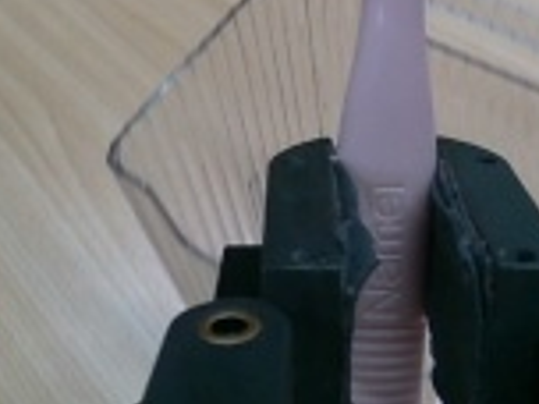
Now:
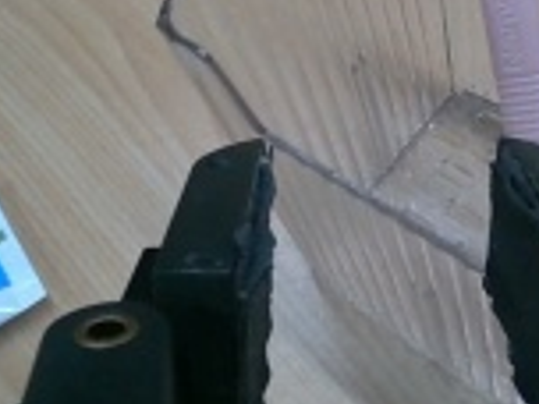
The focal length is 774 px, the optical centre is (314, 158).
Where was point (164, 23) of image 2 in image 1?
[114, 160]
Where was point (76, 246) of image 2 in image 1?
[2, 305]
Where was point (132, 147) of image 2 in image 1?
[59, 220]
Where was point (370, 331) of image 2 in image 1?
hidden
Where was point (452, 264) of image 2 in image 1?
hidden
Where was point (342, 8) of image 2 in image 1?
[247, 134]
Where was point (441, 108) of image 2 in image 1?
hidden
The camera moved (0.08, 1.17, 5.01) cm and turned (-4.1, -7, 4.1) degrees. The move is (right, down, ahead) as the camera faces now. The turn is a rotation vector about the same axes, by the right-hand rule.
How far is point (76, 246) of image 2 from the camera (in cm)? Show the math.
Same point in image 1: (2, 305)
Lens distortion: small
With the camera's turn undone = (2, 305) rotated by (4.1, 7, -4.1) degrees = (119, 261)
Shift in x = 119 − 76 = 43 px
Pixels from centre = 119 − 314 = -195 px
Depth = (focal length × move right − pixels from centre × move ahead) / shift = (774 × 0.08 − (-195) × 5.01) / 43 = (61.92 − (-976.95)) / 43 = 1038.87 / 43 = 24.2 cm
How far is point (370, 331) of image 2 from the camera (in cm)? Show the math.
Same point in image 1: hidden, so can't triangulate
Estimated depth ≈ 21.0 cm
